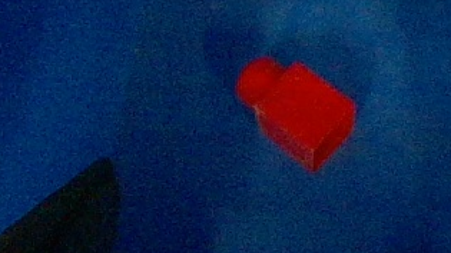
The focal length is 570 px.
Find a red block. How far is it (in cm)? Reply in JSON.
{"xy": [299, 109], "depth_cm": 26.7}
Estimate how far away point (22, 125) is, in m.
0.214
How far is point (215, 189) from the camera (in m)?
0.284
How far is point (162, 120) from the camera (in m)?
0.304
